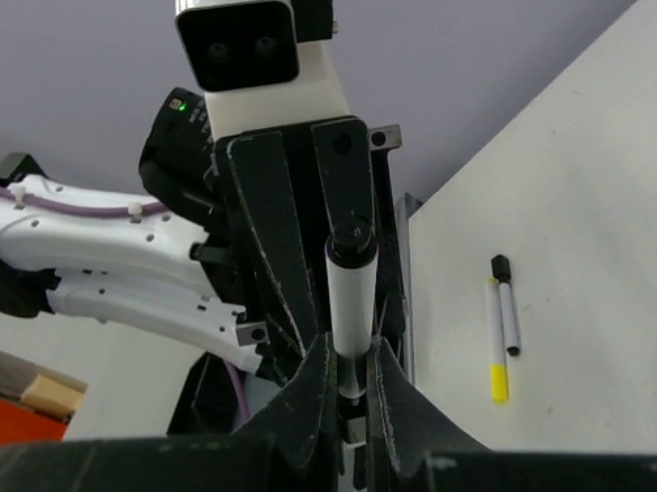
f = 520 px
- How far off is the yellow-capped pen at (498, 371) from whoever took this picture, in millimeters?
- 413 mm
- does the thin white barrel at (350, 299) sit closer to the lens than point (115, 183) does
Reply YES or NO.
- YES
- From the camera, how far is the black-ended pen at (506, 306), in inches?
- 17.4 in
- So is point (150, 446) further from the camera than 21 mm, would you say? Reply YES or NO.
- YES
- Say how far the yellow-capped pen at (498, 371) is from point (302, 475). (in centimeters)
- 40.6 cm
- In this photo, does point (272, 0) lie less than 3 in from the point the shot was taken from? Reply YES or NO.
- NO
